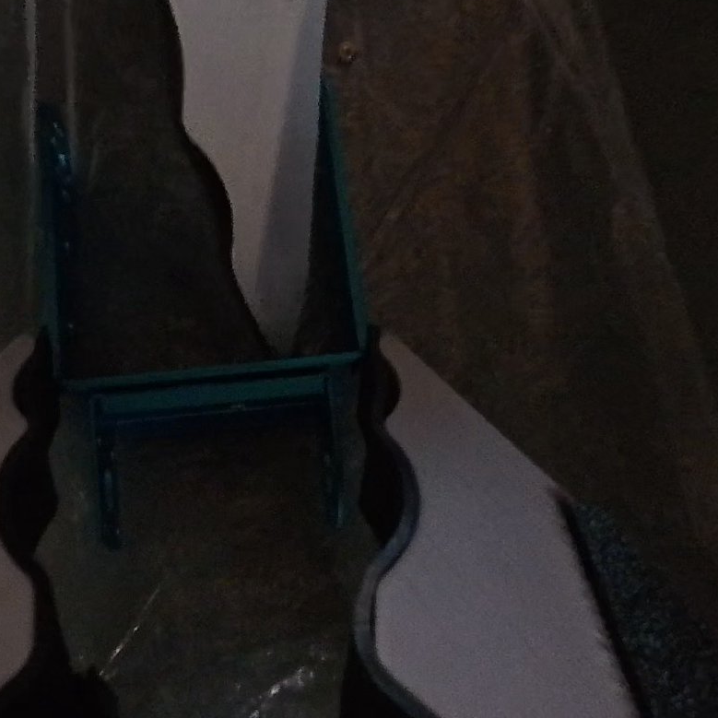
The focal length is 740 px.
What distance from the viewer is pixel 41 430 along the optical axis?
0.371ft

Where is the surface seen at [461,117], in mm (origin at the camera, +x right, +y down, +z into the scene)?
(20, -54, 181)

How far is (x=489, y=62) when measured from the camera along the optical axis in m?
0.186

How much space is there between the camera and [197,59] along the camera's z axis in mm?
106

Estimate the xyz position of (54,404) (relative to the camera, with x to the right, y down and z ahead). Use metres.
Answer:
(-0.054, 0.008, 0.121)

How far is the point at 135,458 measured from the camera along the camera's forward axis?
0.144 m

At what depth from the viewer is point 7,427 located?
96 mm

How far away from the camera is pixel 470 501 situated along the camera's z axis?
9.6cm

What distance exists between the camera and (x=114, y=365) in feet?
0.490

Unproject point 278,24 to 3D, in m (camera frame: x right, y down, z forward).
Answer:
(-0.013, -0.046, 0.106)

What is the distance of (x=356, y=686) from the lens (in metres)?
0.074

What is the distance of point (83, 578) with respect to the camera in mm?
135
